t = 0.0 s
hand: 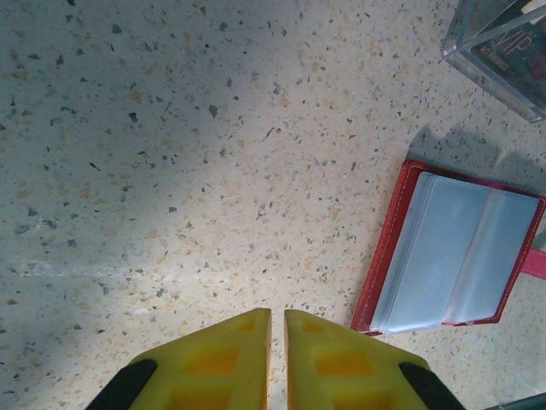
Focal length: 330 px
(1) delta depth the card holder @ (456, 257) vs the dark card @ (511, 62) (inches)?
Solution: 1.4 inches.
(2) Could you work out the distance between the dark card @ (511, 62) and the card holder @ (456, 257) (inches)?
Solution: 4.4 inches.
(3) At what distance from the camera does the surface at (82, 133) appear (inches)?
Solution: 4.2 inches.
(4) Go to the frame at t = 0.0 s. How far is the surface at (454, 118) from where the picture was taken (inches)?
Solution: 7.2 inches.
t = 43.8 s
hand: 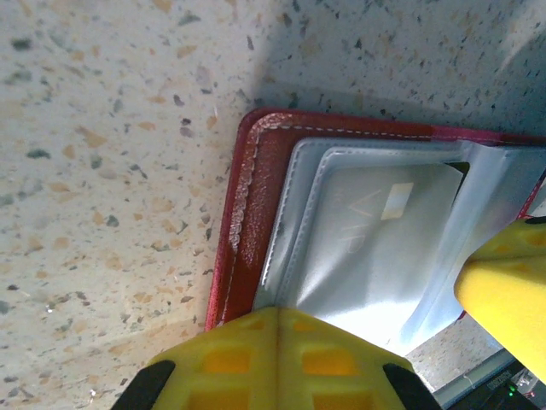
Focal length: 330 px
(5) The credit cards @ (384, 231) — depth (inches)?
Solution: 3.9 inches.
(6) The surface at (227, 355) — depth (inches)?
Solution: 2.8 inches.
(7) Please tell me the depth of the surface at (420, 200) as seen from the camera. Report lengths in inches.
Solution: 4.0 inches.
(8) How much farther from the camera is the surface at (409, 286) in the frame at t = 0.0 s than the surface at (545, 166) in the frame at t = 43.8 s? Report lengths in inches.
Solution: 1.8 inches.
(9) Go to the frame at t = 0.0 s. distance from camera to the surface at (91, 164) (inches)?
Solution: 4.3 inches.
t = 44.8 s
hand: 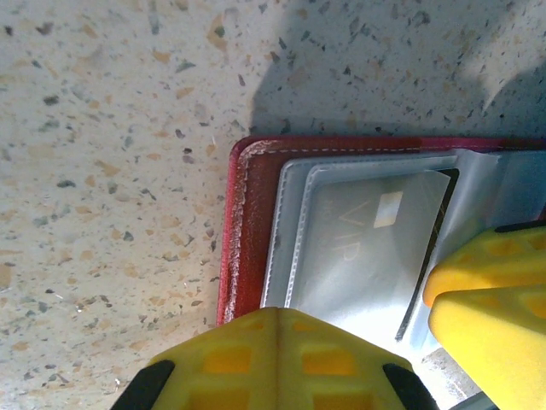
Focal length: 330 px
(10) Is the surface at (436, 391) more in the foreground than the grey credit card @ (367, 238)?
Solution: No.
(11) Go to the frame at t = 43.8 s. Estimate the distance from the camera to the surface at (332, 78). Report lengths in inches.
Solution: 3.0 inches.
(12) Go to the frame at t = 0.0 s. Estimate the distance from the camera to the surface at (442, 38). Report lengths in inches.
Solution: 6.4 inches.
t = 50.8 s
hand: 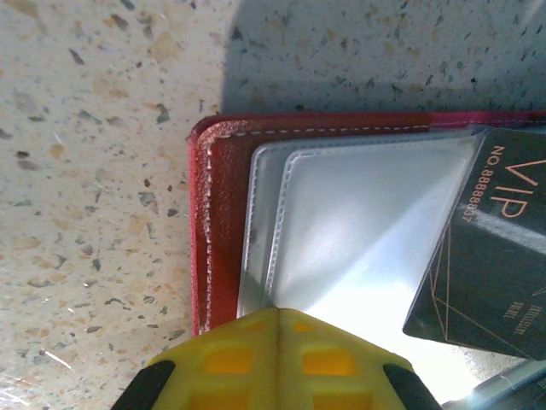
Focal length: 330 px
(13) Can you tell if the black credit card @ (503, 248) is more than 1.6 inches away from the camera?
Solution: Yes.
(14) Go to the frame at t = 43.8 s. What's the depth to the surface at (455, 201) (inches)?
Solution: 4.5 inches.
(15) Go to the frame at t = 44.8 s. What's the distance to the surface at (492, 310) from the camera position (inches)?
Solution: 3.6 inches.
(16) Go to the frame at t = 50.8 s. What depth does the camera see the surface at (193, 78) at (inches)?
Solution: 2.4 inches.
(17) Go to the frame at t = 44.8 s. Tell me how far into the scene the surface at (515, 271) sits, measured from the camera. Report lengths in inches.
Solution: 4.2 inches.
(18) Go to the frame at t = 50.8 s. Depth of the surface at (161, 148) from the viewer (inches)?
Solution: 2.6 inches.
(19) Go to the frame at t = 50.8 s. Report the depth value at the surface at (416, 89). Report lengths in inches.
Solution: 3.4 inches.
